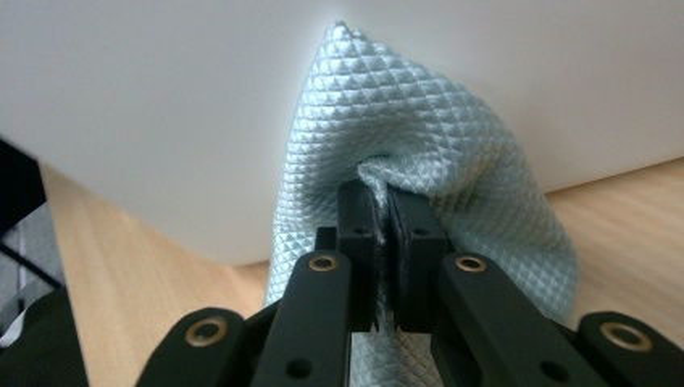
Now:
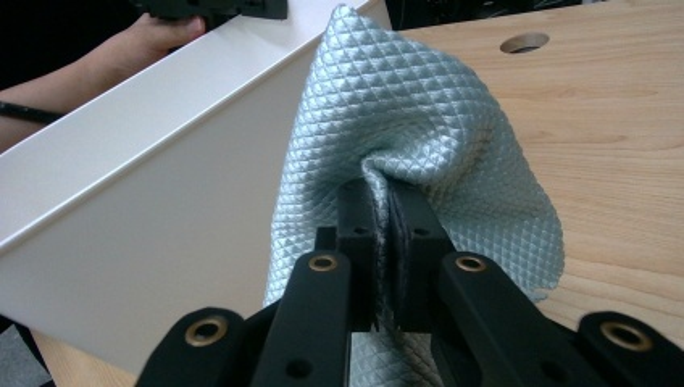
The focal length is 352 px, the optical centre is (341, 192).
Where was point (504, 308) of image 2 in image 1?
on the gripper
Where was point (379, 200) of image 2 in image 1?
moved
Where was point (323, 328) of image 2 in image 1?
on the gripper
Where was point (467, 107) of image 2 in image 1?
moved
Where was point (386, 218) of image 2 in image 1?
moved
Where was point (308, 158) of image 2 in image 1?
moved
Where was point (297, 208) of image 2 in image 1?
moved
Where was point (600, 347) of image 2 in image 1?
on the gripper
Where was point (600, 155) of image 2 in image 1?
out of view
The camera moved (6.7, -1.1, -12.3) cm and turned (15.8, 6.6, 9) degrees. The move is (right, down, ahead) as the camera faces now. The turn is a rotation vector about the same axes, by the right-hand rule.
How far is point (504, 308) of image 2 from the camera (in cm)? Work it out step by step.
Same point in image 1: it moves with the camera, so can't triangulate
Estimated depth ≈ 5.8 cm
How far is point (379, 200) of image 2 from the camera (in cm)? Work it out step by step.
Same point in image 1: it moved, so can't triangulate
Estimated depth ≈ 9.5 cm
